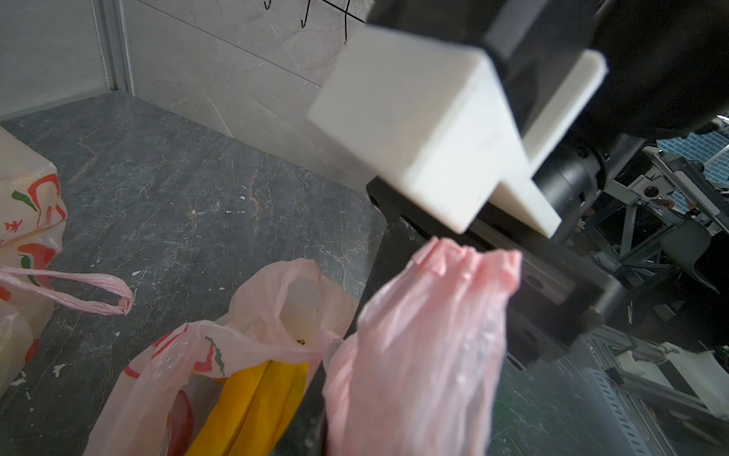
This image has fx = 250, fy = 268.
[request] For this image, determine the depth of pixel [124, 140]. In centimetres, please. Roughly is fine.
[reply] About 49 cm from the camera.
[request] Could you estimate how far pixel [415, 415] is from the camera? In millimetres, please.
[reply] It's 57 mm away.
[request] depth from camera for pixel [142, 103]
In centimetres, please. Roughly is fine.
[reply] That's 59 cm.
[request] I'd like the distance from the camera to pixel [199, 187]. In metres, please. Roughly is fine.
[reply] Depth: 0.48 m.
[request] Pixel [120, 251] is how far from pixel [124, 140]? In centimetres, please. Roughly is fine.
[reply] It's about 27 cm.
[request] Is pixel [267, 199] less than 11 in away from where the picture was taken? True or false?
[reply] False.
